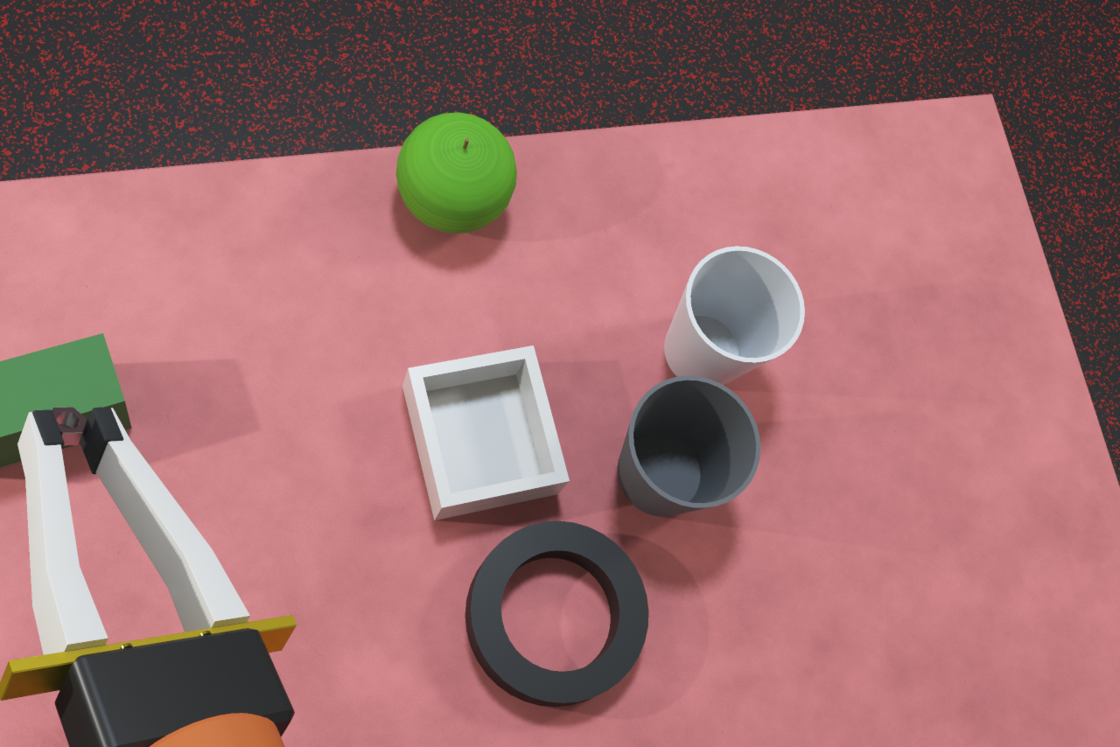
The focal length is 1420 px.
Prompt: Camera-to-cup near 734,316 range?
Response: approximately 987 millimeters

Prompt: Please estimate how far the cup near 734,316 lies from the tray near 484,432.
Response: approximately 195 millimeters

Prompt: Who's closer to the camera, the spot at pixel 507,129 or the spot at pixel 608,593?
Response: the spot at pixel 608,593

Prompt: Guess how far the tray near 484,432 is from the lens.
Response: approximately 939 millimeters

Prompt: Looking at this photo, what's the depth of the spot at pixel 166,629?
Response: approximately 859 millimeters

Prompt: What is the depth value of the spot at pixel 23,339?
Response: approximately 897 millimeters

